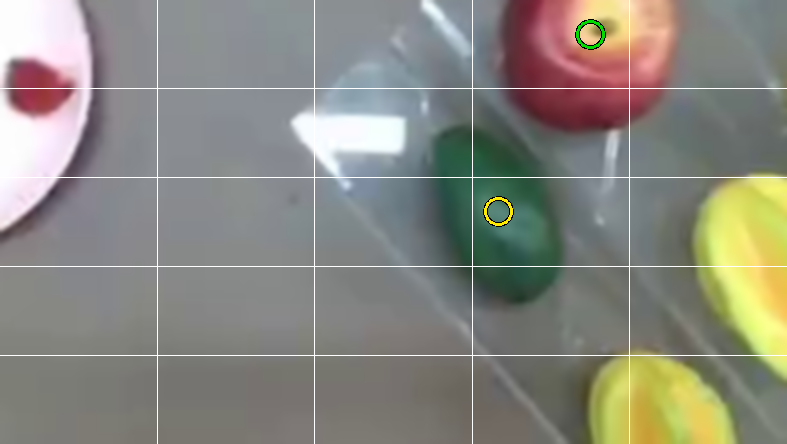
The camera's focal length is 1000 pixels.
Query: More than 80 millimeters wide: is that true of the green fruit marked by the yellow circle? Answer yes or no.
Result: no
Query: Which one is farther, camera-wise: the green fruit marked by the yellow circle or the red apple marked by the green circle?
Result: The green fruit is the more distant one.
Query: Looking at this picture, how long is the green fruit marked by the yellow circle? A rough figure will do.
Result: Best guess, 95 millimeters.
